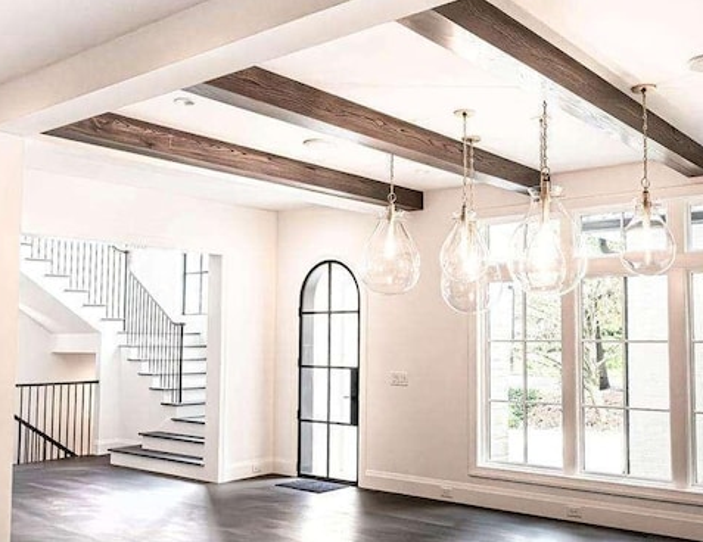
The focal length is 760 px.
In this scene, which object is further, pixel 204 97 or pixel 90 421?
pixel 90 421

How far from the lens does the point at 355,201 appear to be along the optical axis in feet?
22.1

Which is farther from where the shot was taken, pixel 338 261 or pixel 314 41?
pixel 338 261

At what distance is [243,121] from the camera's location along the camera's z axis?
194 inches

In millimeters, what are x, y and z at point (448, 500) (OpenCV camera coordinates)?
(878, 2070, 6832)

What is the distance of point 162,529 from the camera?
575 centimetres

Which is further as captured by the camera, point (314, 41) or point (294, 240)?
point (294, 240)

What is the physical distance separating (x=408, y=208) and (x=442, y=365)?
1512 mm

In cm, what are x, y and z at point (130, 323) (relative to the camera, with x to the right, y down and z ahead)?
(-310, 74, 1068)

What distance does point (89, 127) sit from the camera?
4.64m

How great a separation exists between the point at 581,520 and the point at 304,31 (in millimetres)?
4748

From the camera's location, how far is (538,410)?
653cm

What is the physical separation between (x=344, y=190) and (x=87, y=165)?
6.89 ft

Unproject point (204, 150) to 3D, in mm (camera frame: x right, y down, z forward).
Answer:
(-1024, -833, 5324)

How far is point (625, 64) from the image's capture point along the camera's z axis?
3.89 m

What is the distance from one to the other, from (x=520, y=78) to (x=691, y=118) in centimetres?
180

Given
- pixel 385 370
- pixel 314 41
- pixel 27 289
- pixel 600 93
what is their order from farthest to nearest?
1. pixel 27 289
2. pixel 385 370
3. pixel 600 93
4. pixel 314 41

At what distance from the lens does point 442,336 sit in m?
7.05

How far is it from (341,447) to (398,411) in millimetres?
968

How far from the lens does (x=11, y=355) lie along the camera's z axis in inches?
164

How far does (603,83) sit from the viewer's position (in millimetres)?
4038

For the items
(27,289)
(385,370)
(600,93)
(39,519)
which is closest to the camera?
(600,93)

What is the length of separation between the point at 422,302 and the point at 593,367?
1718mm
